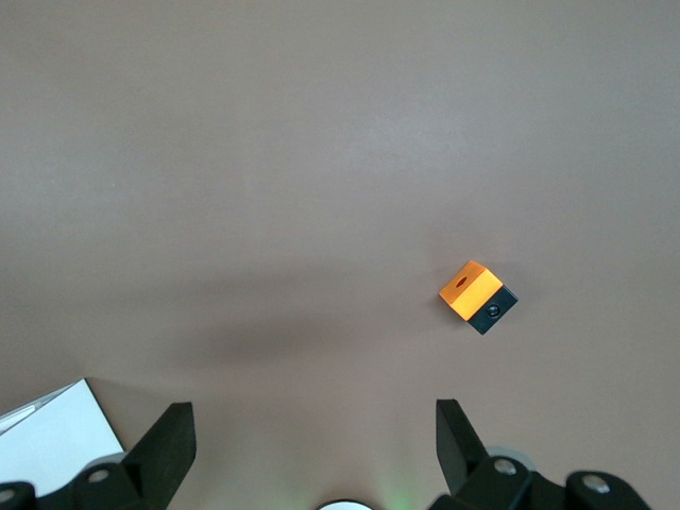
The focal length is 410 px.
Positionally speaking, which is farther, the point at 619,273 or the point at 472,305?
the point at 619,273

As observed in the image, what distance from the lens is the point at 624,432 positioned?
0.667 m

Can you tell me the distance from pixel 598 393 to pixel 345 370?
0.410 metres

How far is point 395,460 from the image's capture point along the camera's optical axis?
683 millimetres

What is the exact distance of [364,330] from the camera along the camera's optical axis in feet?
2.127

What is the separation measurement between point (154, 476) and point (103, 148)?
2.042ft

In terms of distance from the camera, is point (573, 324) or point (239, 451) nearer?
point (573, 324)

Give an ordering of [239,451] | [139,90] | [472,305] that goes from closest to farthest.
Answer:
[472,305] → [139,90] → [239,451]

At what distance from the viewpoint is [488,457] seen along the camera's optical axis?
11.4cm

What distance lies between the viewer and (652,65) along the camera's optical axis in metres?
0.579

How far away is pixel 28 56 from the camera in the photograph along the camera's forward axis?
593 millimetres

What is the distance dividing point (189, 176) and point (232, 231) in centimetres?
10.2

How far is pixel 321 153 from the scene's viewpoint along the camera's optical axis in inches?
23.89

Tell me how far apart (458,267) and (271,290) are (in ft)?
0.953

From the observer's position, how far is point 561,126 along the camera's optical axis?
594mm

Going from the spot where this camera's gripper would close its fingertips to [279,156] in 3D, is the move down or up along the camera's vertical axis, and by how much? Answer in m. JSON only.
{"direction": "up", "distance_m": 0.208}

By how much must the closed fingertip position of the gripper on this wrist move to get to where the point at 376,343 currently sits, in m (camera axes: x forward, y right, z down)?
(0.487, 0.065, 0.078)

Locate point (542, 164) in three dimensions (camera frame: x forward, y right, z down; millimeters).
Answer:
(603, 295, -137)

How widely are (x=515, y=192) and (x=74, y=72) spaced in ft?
2.207

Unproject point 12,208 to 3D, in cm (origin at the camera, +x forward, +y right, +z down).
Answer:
(62.8, -51.0, -7.4)

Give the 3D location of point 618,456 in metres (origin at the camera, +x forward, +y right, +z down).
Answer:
(0.674, 0.457, 0.330)

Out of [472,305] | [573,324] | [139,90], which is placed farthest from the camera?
[573,324]

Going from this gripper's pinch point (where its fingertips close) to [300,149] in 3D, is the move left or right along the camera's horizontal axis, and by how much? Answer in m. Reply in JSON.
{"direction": "left", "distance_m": 0.052}

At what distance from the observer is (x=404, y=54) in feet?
1.912

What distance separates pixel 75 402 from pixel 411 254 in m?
0.561

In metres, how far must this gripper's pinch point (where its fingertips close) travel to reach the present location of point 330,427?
0.558

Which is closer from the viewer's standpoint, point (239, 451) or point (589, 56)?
point (589, 56)
